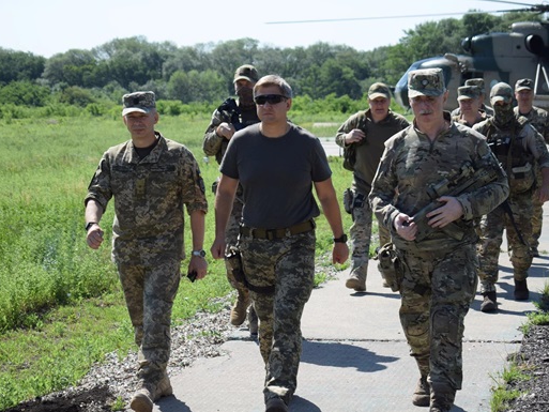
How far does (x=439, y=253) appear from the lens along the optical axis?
580 cm

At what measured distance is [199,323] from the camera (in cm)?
874

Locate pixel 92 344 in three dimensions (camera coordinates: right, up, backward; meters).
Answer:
(-1.49, -1.13, -8.24)

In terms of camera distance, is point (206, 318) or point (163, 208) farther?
point (206, 318)

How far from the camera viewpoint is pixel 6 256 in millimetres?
11790

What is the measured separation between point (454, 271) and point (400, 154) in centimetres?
76

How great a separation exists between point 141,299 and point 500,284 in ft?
16.1

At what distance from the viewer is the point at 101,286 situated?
427 inches

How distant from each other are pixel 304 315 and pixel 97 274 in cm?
302

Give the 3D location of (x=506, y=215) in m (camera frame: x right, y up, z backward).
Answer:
(2.14, -0.09, -9.19)

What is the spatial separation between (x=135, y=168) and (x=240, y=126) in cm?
211

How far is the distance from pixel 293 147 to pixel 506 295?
4326 mm

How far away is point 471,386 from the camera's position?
6.42m

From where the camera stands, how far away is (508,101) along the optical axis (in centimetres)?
901

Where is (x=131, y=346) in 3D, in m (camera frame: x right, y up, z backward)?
(-1.13, -1.11, -7.91)

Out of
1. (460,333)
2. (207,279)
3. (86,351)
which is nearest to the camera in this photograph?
(460,333)

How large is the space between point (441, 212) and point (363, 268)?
4.25m

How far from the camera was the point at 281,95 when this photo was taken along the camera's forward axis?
5965mm

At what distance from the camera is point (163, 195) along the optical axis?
20.9ft

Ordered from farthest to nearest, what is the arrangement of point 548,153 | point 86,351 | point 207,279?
point 207,279 > point 548,153 > point 86,351

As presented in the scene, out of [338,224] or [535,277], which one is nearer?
[338,224]

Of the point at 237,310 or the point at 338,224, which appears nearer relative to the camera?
the point at 338,224

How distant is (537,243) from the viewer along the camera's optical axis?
11.1 metres
